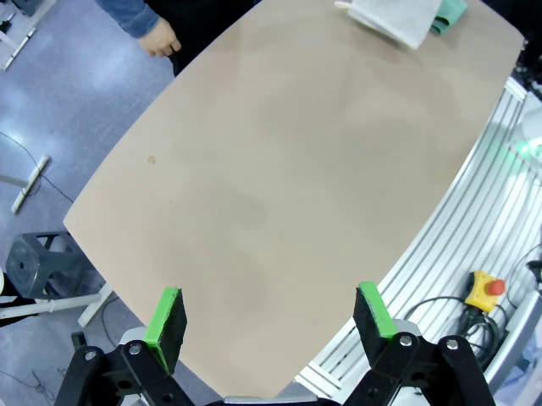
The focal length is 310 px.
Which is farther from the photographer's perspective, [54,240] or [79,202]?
[54,240]

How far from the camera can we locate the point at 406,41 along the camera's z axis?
51.8 cm

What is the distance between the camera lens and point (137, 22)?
561 mm

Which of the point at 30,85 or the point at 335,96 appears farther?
the point at 30,85

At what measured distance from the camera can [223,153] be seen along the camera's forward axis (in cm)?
58.8

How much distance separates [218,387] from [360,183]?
476 mm

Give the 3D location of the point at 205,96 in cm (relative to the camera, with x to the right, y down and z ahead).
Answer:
(-13.8, -23.7, 61.2)

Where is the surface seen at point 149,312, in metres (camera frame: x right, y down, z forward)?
(-0.241, 0.207, 0.556)

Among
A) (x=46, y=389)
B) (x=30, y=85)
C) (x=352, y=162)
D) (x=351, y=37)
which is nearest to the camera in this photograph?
(x=352, y=162)

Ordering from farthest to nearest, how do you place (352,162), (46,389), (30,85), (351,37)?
(30,85) > (46,389) > (351,37) > (352,162)

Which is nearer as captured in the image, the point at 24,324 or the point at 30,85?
the point at 24,324

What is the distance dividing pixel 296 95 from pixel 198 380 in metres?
1.435

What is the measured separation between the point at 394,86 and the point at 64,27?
9.152 feet

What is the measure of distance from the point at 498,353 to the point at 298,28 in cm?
91.4

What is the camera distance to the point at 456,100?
0.554 m

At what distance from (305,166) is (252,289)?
0.247m

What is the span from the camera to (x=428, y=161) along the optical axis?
1.782ft

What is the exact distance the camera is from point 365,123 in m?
0.567

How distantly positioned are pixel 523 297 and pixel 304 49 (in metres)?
0.840

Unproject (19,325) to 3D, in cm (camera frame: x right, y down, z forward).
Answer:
(-179.3, 83.6, 154.9)

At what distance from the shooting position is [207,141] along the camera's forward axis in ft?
1.953

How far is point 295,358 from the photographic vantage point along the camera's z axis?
1.687ft

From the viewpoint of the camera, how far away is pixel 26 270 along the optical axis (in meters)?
1.141
